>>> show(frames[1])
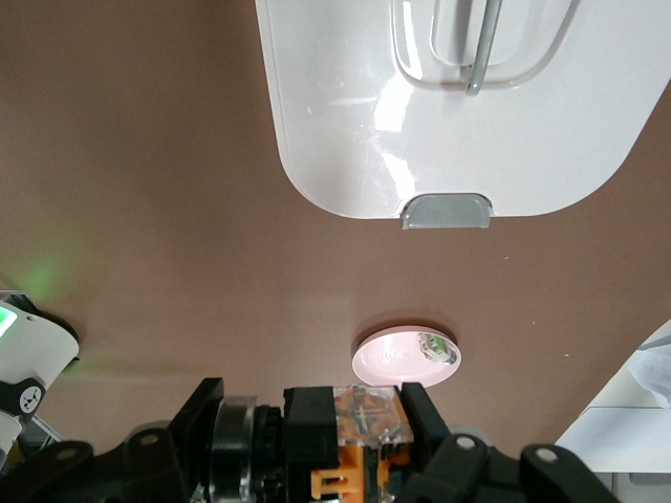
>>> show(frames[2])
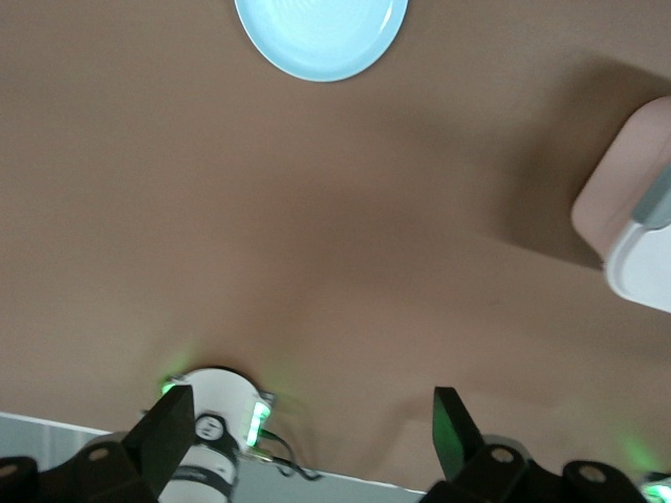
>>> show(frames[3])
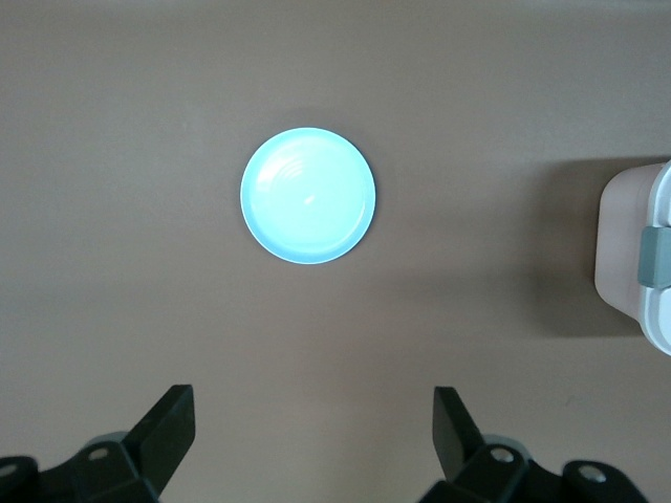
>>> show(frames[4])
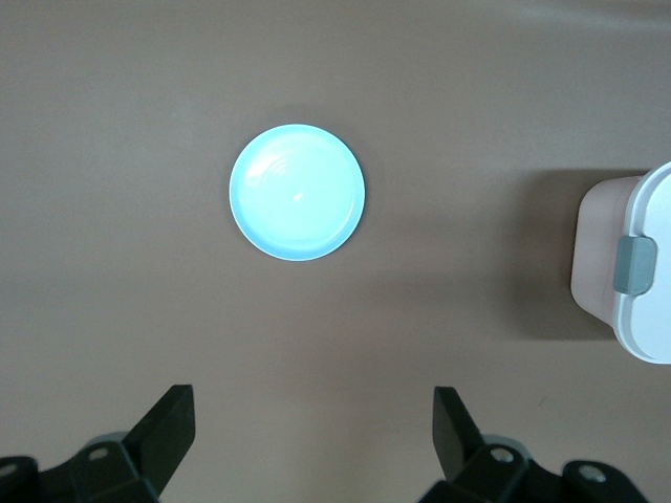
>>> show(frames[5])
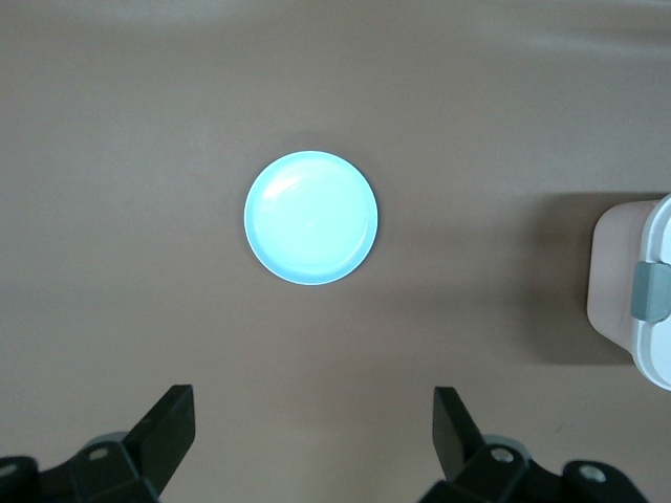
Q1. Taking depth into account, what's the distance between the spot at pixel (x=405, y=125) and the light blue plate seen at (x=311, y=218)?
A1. Roughly 18.4 centimeters in a straight line.

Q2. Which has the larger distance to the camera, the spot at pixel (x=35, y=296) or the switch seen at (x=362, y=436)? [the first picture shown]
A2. I think the spot at pixel (x=35, y=296).

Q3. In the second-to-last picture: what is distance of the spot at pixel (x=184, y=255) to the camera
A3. Approximately 58.4 centimeters.

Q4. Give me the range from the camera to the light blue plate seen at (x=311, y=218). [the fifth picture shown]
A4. 57.5 centimeters or so.

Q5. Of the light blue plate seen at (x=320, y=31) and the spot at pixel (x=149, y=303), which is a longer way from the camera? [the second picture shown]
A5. I'd go with the spot at pixel (x=149, y=303).

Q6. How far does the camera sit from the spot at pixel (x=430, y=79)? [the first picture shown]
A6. About 23.6 centimeters from the camera.

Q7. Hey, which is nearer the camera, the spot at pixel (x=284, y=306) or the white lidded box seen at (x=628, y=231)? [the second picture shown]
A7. The white lidded box seen at (x=628, y=231).

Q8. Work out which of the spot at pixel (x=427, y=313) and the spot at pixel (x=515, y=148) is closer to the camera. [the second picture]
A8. Pretty sure it's the spot at pixel (x=515, y=148).

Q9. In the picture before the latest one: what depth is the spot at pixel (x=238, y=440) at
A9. It's 63.6 centimeters away.

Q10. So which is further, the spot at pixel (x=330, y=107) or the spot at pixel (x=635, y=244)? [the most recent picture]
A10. The spot at pixel (x=330, y=107) is further.

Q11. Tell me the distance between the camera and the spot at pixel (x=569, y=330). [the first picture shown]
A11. Maybe 65.6 centimeters.

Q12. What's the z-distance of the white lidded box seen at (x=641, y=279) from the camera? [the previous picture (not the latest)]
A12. 44.5 centimeters or so.

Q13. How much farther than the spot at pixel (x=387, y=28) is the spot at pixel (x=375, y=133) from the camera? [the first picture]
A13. About 4.1 centimeters further away.

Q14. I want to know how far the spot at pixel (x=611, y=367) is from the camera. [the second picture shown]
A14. Estimated at 73.2 centimeters.

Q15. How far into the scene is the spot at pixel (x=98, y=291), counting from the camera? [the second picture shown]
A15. 62.2 centimeters.

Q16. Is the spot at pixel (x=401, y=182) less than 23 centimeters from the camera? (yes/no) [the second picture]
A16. No.

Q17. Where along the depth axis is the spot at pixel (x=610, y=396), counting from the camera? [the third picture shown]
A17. 61.5 centimeters or so.

